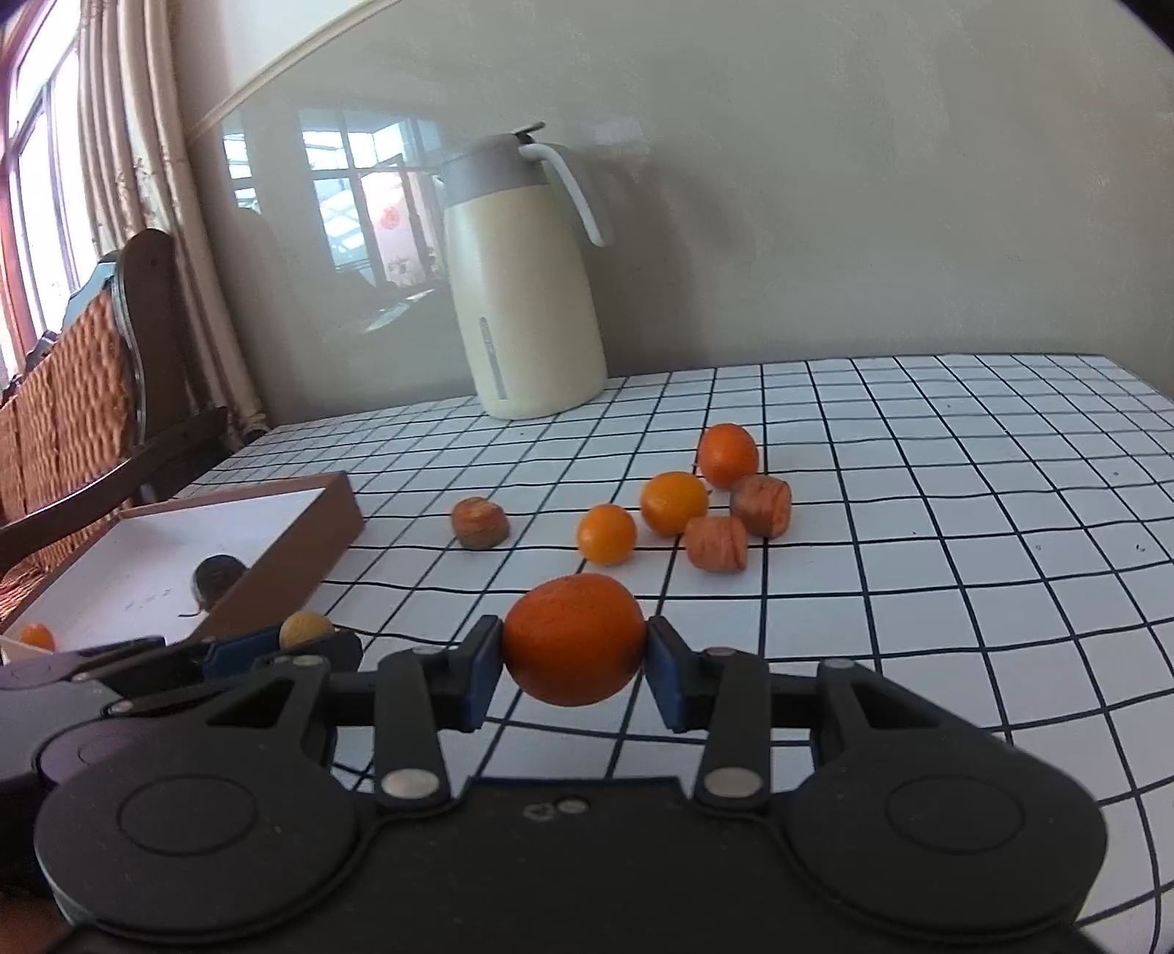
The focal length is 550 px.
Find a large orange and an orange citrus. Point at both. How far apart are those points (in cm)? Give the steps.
Large orange: at (572, 643), depth ~ 12.2 cm
Orange citrus: at (674, 498), depth ~ 28.0 cm
Difference in the image plane ~ 6.1 cm
Depth difference = 28.0 - 12.2 = 15.8 cm
Total distance = sqrt(difference in the image plane**2 + depth difference**2) = sqrt(6.1**2 + 15.8**2) = 16.9 cm
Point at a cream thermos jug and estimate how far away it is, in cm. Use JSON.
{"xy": [515, 263], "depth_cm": 45.3}
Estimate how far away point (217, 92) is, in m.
0.567
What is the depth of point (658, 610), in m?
0.244
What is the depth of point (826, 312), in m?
0.507
